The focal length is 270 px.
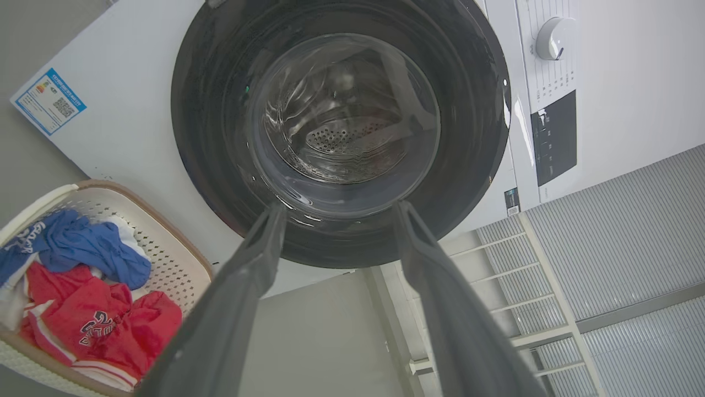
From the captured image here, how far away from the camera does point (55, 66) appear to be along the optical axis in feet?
1.230

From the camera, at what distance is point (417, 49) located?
35.6 cm

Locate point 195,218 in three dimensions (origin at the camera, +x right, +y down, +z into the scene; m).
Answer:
(-0.306, 0.053, 0.532)

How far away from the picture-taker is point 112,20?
0.346 m

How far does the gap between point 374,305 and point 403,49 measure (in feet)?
5.491

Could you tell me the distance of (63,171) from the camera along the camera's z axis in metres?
0.462

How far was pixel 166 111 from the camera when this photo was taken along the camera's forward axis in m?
0.415

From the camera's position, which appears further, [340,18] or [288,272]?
[288,272]

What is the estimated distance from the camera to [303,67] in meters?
0.399

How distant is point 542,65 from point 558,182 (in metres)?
0.238

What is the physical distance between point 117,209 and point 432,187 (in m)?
0.522

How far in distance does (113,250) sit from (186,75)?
0.295 m

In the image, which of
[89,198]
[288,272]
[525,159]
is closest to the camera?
[89,198]

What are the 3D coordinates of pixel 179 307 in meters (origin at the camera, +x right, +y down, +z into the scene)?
(-0.302, 0.206, 0.469)

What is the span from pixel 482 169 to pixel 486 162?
1.1 centimetres

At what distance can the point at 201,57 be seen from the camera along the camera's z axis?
344 mm

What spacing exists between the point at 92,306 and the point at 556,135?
0.771m

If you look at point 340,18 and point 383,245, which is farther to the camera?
point 383,245

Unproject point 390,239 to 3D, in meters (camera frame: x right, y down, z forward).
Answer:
(0.074, 0.088, 0.498)

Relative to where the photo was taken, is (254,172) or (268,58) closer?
(268,58)

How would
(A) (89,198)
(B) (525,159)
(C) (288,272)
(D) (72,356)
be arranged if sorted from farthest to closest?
(C) (288,272) → (B) (525,159) → (A) (89,198) → (D) (72,356)

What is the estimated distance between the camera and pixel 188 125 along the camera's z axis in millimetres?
391

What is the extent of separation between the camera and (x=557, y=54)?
1.235 feet
